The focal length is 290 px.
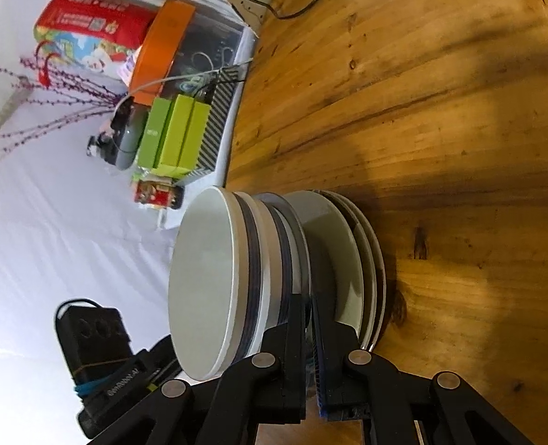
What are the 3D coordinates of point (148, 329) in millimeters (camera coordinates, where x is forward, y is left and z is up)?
(1095, 553, -456)

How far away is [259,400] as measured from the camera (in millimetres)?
67

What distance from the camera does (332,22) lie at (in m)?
0.26

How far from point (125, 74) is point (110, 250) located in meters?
0.74

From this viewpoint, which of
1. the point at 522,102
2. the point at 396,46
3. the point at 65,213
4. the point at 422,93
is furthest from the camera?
the point at 65,213

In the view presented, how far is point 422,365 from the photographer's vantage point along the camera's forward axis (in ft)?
0.42

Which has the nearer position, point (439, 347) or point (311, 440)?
point (439, 347)

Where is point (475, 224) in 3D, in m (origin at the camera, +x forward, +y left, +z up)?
(0.116, -0.099, 0.000)

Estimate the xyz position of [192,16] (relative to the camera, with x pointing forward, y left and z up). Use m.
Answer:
(0.526, 0.204, 0.482)

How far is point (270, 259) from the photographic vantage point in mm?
127

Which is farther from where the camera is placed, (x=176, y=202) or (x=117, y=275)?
(x=117, y=275)

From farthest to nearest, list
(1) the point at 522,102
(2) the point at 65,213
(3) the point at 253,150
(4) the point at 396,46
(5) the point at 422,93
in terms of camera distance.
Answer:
(2) the point at 65,213 → (3) the point at 253,150 → (4) the point at 396,46 → (5) the point at 422,93 → (1) the point at 522,102

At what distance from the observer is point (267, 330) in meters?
0.10

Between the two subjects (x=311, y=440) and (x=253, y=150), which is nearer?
(x=311, y=440)

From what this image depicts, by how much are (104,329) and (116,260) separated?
94.0 centimetres

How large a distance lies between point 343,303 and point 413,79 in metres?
0.15

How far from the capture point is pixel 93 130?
97.3cm

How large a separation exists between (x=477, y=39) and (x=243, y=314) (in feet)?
0.67

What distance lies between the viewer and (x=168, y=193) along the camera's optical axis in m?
0.75

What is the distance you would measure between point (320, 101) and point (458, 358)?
0.24m

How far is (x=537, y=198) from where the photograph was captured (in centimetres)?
8.8

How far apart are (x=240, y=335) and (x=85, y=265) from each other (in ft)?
3.77

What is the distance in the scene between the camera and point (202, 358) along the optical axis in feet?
0.49
